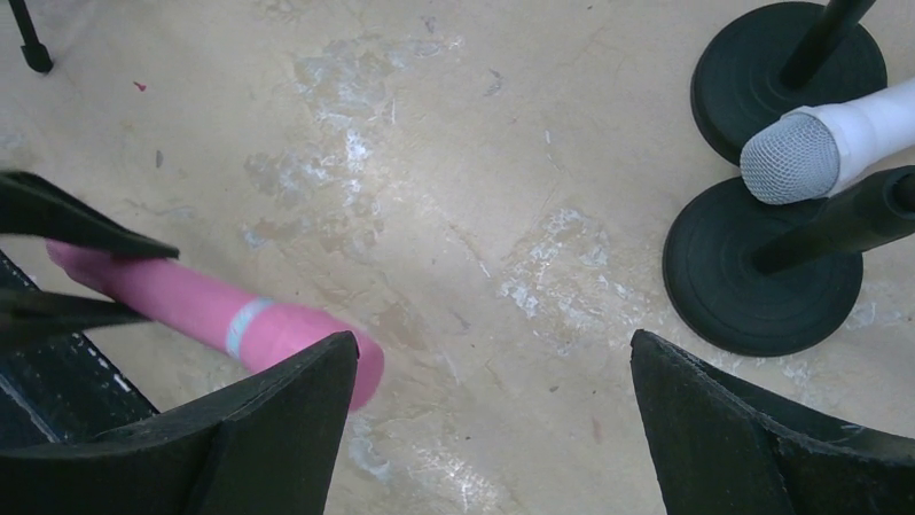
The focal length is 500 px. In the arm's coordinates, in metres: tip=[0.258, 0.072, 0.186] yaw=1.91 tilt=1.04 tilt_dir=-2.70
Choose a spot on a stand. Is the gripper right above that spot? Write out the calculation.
Stand: at (791, 57)
Spot straight below the gripper: (539, 383)
Offset right in the picture ≈ 0.151 m
Offset up in the picture ≈ 0.180 m
Picture right, in the arm's axes = (cos(yaw), sin(yaw)) = (cos(1.91), sin(1.91)) = (-0.333, 0.943)
Picture up, in the arm's axes = (-sin(yaw), cos(yaw)) = (-0.943, -0.333)
Move = offset right * picture right + offset up * picture up = 0.151 * (-0.333, 0.943) + 0.180 * (-0.943, -0.333) = (-0.220, 0.082) m
Target = tip + move = (0.258, 0.072) + (-0.220, 0.082) = (0.038, 0.154) m
Distance to move = sqrt((-0.220)^2 + 0.082^2) = 0.235 m
Lined up (within 0.02 m)? 0.235 >= 0.02, so no
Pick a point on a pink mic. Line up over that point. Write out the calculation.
Pink mic: at (258, 329)
Spot straight below the gripper: (539, 383)
Offset right in the picture ≈ -0.133 m
Offset up in the picture ≈ 0.025 m
Picture right, in the arm's axes = (cos(yaw), sin(yaw)) = (cos(1.91), sin(1.91)) = (-0.333, 0.943)
Picture up, in the arm's axes = (-sin(yaw), cos(yaw)) = (-0.943, -0.333)
Move = offset right * picture right + offset up * picture up = -0.133 * (-0.333, 0.943) + 0.025 * (-0.943, -0.333) = (0.021, -0.134) m
Target = tip + move = (0.258, 0.072) + (0.021, -0.134) = (0.279, -0.062) m
Distance to move = sqrt(0.021^2 + (-0.134)^2) = 0.136 m
Lined up before moving (within 0.02 m)? 0.136 >= 0.02, so no
